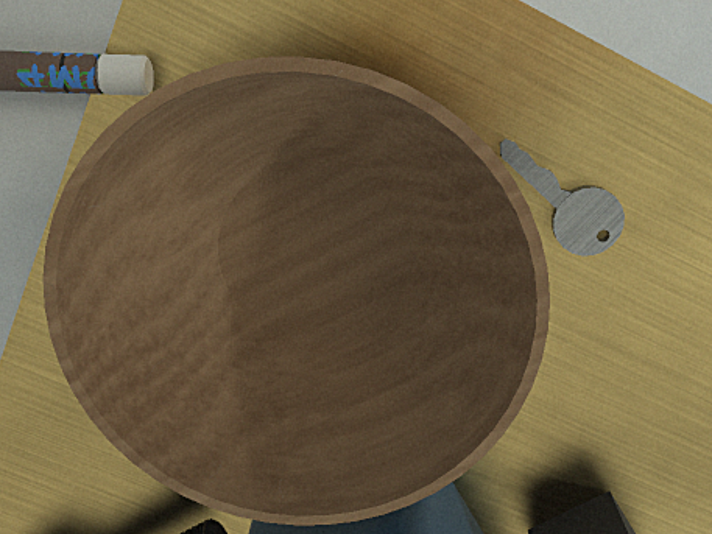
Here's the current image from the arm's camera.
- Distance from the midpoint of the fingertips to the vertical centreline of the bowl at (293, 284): 2.5 cm
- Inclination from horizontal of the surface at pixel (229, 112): 58 deg
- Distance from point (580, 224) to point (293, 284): 9.2 cm
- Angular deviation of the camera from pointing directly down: 20 deg
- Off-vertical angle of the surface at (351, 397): 39 deg
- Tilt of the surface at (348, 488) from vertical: 16 deg
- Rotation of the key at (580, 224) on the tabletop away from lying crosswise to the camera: 32 deg
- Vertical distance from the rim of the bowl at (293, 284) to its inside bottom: 5.1 cm
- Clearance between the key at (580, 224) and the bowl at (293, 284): 2.4 cm
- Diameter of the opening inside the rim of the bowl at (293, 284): 12.1 cm
